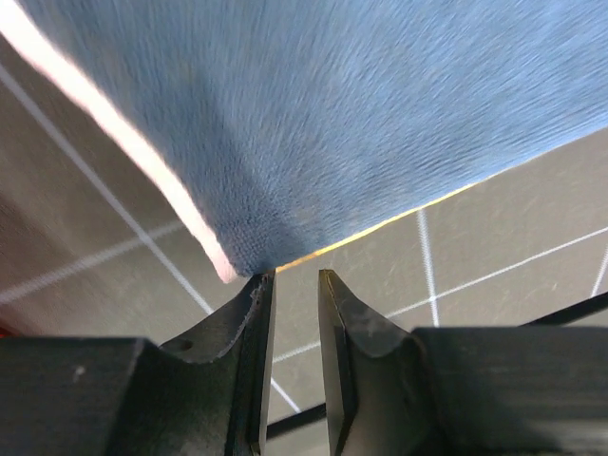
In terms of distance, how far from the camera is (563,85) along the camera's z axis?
0.111 meters

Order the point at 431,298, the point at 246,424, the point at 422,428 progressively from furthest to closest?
the point at 431,298 → the point at 246,424 → the point at 422,428

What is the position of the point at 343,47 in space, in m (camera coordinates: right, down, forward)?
(0.010, -0.048, 0.097)

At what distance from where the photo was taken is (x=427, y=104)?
11.0cm

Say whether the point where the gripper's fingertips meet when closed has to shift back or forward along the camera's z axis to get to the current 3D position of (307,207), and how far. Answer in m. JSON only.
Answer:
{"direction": "back", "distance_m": 0.027}

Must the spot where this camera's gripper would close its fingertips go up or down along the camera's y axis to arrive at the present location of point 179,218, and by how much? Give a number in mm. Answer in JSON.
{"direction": "up", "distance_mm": 22}

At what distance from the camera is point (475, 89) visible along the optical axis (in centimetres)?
10.9

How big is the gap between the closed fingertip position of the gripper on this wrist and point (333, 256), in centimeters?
2.5

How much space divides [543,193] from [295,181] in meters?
0.127

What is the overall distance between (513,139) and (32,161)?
150mm

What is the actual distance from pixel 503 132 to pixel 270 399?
0.202 metres

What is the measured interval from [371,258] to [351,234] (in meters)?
0.044

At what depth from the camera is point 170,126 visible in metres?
0.101

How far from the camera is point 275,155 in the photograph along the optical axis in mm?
111

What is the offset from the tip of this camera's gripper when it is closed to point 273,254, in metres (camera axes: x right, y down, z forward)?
(-0.008, -0.010, -0.019)

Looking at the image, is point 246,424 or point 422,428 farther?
point 246,424

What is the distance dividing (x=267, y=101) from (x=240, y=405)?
7.5 cm

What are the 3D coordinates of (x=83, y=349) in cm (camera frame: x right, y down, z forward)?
(-2.0, 1.1, 3.3)

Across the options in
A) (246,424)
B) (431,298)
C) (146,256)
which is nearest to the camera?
(246,424)

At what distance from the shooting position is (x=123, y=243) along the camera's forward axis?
138mm

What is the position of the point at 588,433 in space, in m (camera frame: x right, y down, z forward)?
(0.022, 0.016, 0.029)

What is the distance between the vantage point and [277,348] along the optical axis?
203 mm

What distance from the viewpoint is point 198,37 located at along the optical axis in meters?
0.090

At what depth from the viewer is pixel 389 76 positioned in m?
0.104

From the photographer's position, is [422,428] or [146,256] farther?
[146,256]

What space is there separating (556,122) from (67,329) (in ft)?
0.662

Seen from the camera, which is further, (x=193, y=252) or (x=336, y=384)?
(x=193, y=252)
